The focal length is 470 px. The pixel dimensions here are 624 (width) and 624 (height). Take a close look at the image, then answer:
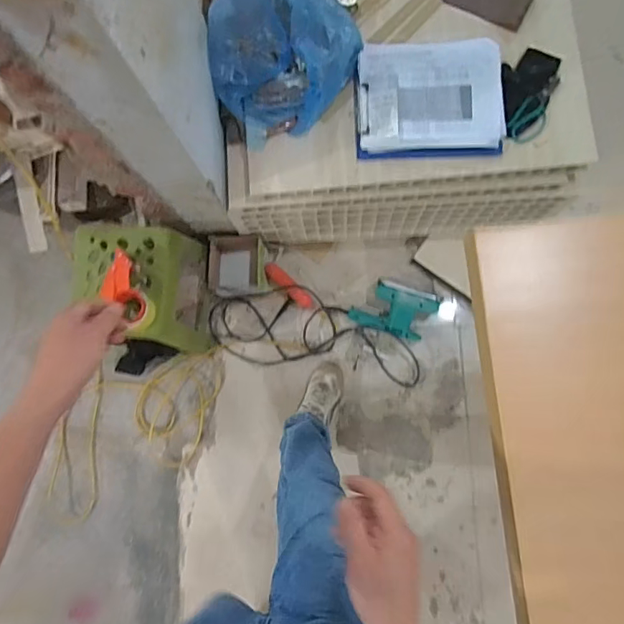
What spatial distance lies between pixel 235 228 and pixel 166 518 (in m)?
0.814

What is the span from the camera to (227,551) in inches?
49.60

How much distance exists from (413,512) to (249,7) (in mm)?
1264

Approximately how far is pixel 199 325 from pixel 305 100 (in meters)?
0.664

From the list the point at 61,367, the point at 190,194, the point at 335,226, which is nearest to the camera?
the point at 61,367

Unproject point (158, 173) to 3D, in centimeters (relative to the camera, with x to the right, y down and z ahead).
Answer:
(-30.7, -27.7, 93.6)

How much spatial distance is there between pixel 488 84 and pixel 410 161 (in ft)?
0.724

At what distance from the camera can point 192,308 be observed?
1.359 m

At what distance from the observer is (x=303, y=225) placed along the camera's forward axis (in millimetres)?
1206

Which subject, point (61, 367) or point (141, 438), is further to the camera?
point (141, 438)

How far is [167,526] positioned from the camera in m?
1.292

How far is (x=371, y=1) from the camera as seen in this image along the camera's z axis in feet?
3.543

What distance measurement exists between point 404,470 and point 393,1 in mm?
1165

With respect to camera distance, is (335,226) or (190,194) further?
(335,226)

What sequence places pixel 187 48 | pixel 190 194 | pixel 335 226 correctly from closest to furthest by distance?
pixel 187 48 < pixel 190 194 < pixel 335 226

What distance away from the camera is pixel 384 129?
1011mm

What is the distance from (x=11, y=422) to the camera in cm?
41.4

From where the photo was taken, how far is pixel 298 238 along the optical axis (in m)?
1.291

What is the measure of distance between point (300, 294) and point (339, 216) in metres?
0.275

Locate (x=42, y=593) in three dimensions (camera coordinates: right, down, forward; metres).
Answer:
(-0.742, 0.775, 1.292)

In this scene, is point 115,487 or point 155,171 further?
point 115,487

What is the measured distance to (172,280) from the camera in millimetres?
1110

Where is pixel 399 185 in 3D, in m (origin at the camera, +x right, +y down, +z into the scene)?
(0.194, -0.282, 1.046)
